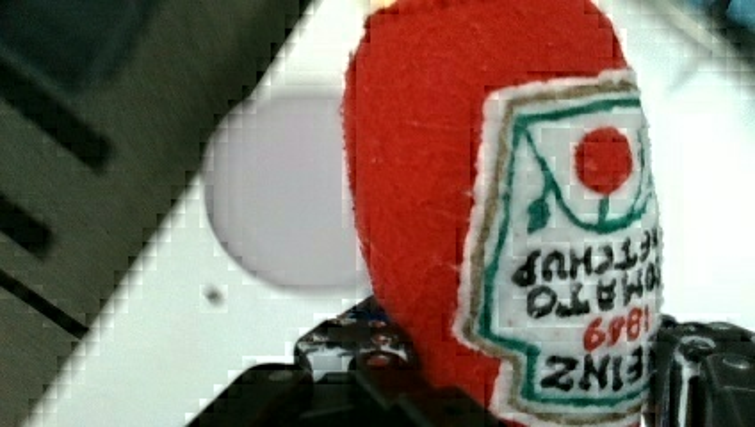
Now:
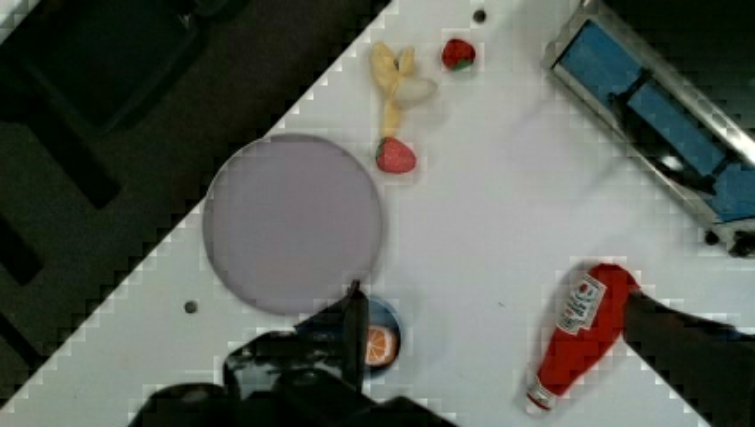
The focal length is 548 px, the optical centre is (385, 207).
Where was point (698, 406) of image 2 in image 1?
on the gripper
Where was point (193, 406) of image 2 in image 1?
on the gripper
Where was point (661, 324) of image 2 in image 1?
on the gripper
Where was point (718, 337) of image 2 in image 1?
on the gripper
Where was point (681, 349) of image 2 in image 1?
on the gripper
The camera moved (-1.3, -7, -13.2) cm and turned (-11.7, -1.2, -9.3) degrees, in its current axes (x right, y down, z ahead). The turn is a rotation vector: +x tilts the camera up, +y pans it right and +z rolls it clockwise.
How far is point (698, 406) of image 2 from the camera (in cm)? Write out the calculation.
In image 1: it moves with the camera, so can't triangulate
Estimated depth: about 13.2 cm
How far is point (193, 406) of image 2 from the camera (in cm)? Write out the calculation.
In image 1: it moves with the camera, so can't triangulate
Estimated depth: about 9.3 cm
